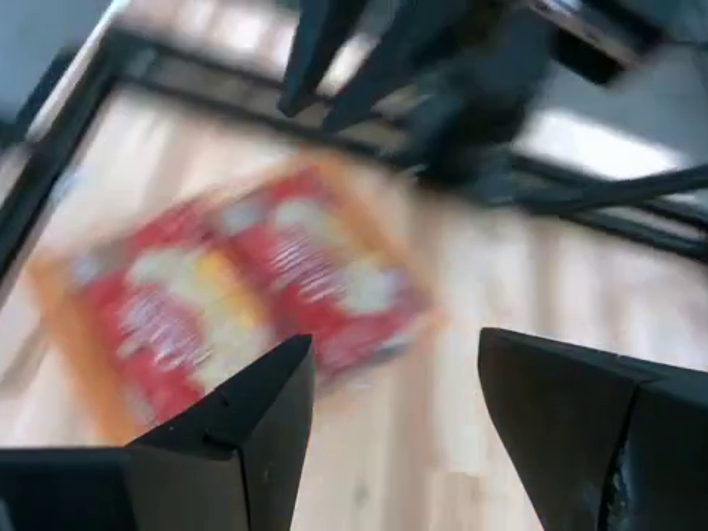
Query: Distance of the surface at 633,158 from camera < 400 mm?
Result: no
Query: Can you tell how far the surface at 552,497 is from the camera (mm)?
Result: around 74 mm
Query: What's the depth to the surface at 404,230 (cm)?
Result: around 47.3 cm
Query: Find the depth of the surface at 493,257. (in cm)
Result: around 48.9 cm
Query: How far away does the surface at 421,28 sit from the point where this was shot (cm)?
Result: around 18.1 cm
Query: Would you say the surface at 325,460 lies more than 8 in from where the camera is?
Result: yes
